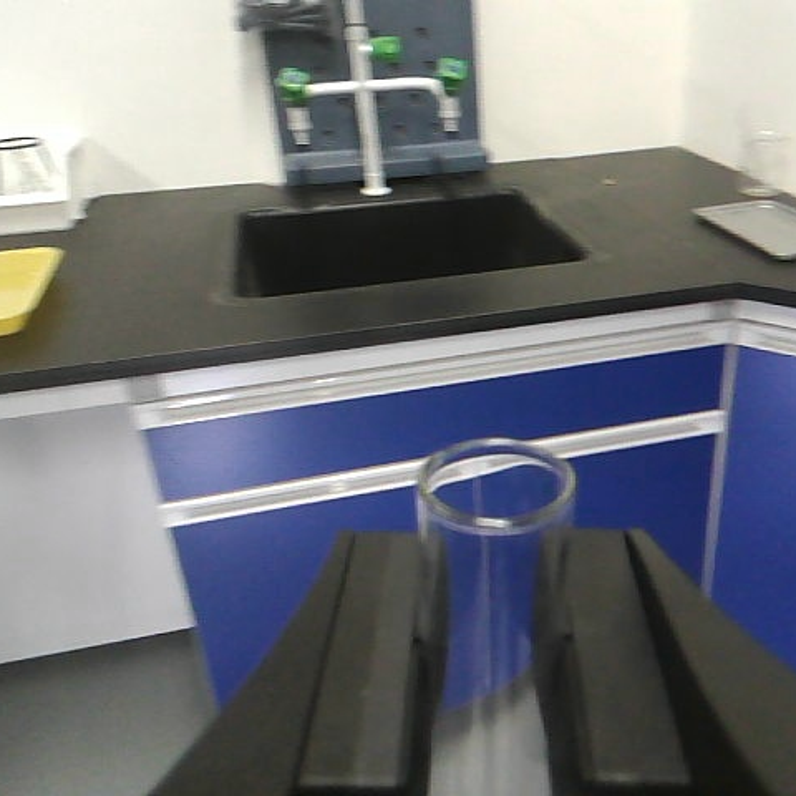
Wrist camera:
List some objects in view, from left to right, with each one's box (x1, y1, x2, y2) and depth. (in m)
blue cabinet: [148, 347, 721, 701], 1.130 m
black sink: [235, 191, 585, 297], 1.458 m
white faucet: [275, 0, 466, 196], 1.227 m
clear glass cup: [736, 128, 789, 197], 1.419 m

